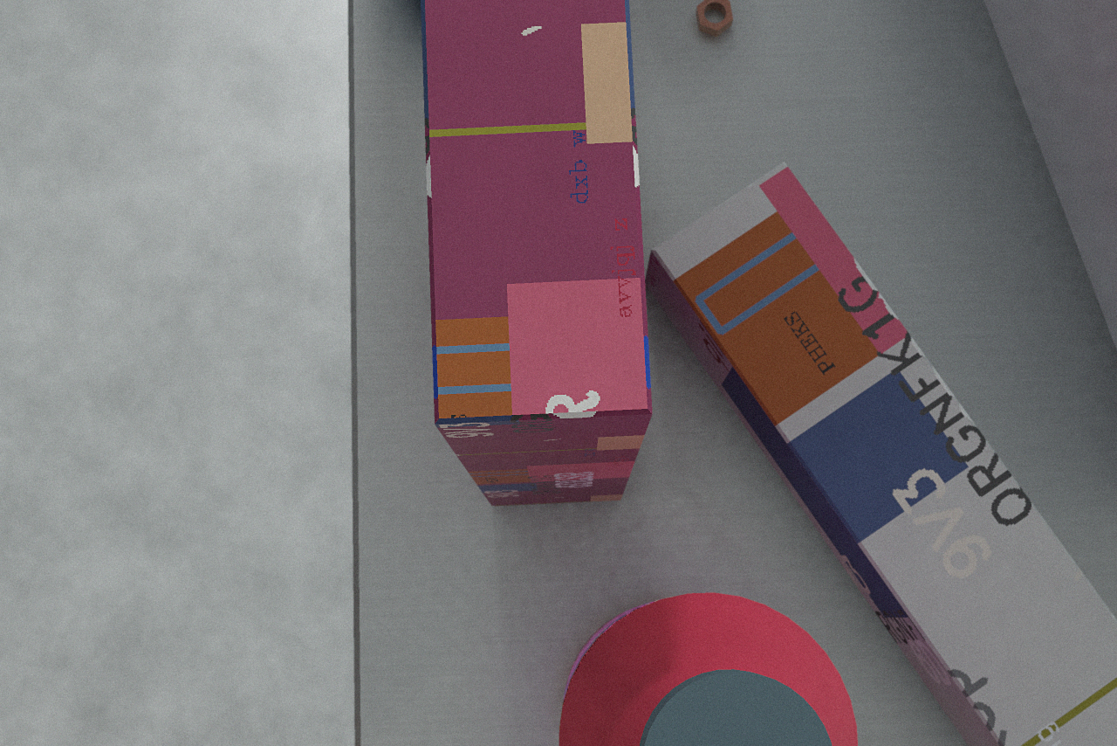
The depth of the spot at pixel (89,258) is 120.5cm.
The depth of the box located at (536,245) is 25.2cm.
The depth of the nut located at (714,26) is 43.8cm.
